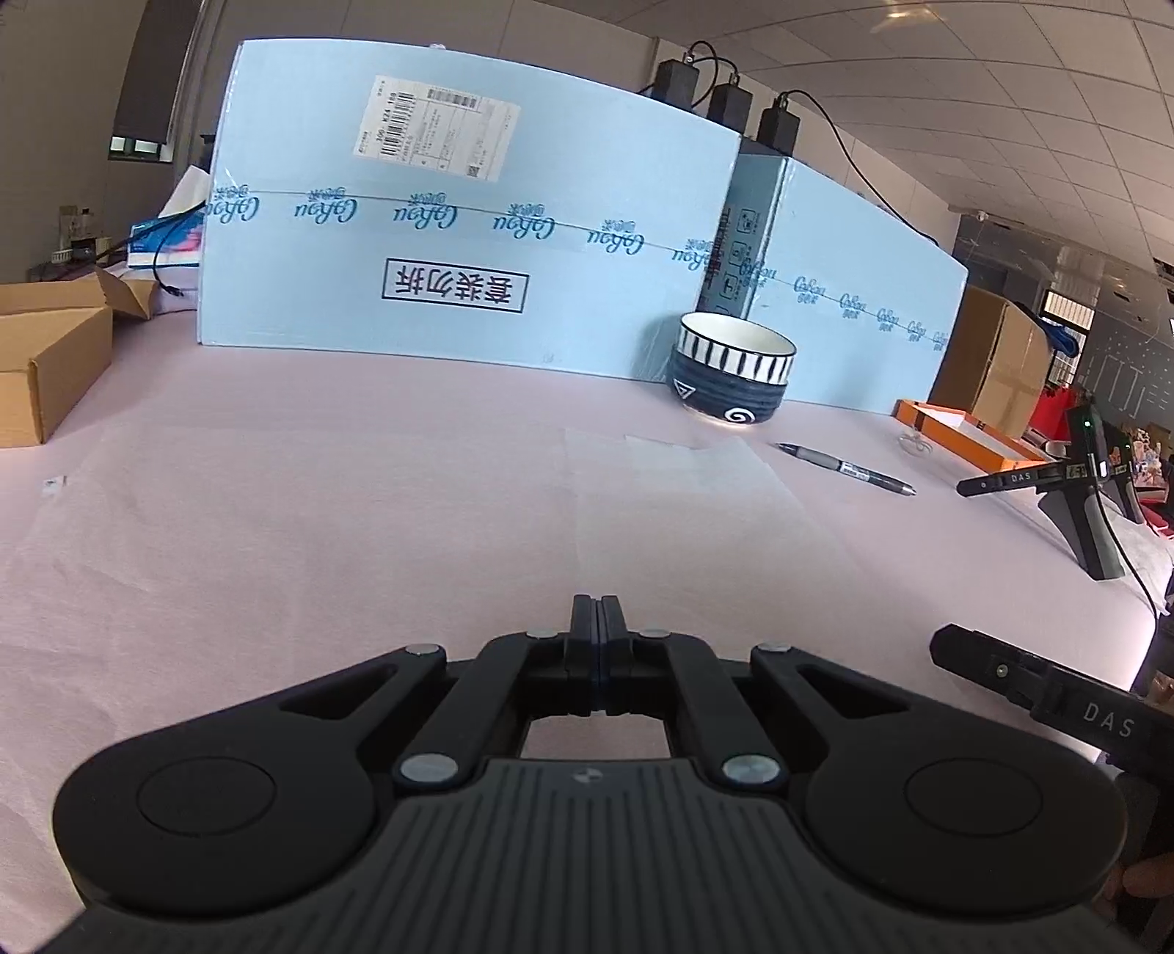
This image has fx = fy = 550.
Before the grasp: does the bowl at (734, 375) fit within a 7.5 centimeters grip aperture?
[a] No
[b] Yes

a

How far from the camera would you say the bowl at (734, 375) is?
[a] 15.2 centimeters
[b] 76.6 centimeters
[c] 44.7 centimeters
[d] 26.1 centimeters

c

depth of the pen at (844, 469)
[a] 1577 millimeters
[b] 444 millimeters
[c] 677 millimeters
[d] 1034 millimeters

b

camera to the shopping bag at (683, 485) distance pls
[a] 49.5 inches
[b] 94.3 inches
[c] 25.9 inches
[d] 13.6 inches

d

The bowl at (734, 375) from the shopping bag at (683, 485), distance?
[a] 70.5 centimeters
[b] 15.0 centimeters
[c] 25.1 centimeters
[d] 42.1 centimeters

b

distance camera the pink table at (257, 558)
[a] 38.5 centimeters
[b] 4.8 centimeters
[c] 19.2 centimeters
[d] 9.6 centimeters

c

